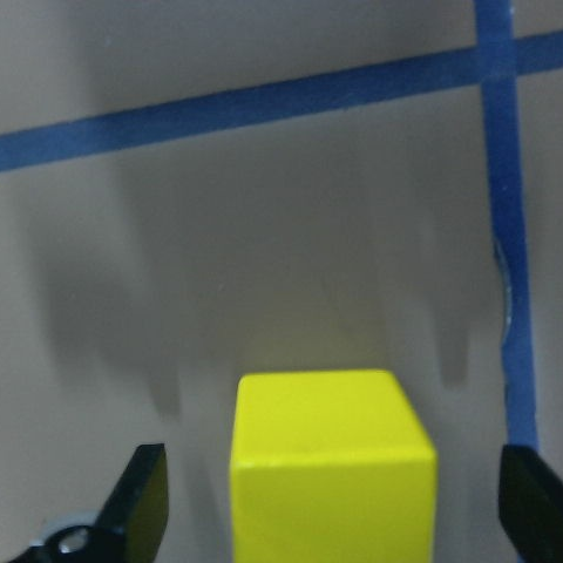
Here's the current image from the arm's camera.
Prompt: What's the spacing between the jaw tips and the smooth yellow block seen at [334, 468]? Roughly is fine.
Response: about 2 cm

